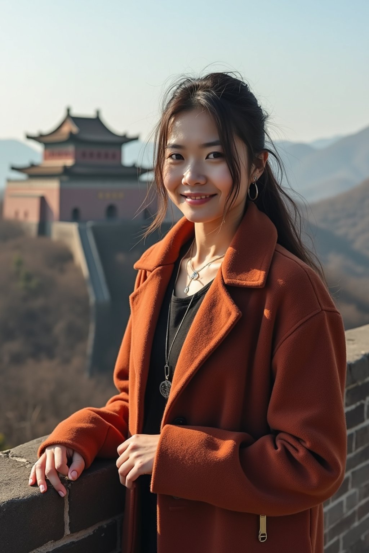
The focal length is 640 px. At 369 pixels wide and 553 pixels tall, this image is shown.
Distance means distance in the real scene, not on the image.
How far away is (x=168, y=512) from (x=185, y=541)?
0.07 meters

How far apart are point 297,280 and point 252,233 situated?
18cm

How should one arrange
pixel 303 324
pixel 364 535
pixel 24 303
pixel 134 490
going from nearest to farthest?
1. pixel 303 324
2. pixel 134 490
3. pixel 364 535
4. pixel 24 303

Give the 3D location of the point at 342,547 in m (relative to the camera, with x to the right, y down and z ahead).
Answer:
(0.59, 1.01, 2.38)

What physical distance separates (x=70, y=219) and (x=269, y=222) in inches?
821

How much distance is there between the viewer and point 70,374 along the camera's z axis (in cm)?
1920

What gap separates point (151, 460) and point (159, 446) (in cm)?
4

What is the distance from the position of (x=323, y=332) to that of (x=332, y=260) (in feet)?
114

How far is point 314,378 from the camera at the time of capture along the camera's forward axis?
3.80ft

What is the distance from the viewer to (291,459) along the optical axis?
1.15m

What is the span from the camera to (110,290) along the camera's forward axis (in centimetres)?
2042

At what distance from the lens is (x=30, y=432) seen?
623 inches

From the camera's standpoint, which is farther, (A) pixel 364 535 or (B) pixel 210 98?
(A) pixel 364 535

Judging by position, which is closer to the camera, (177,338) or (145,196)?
(177,338)

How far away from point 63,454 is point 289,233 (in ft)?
2.23

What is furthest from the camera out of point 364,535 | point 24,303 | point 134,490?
point 24,303

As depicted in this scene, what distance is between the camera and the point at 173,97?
137cm

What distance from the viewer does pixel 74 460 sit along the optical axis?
139 cm

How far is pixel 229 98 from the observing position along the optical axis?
1311mm

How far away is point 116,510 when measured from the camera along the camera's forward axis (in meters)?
1.50

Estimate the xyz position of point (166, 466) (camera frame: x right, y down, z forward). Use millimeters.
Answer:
(-34, 353, 1192)

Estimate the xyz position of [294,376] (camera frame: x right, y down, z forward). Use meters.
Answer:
(0.20, 0.18, 1.16)

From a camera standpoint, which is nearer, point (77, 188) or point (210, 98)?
point (210, 98)
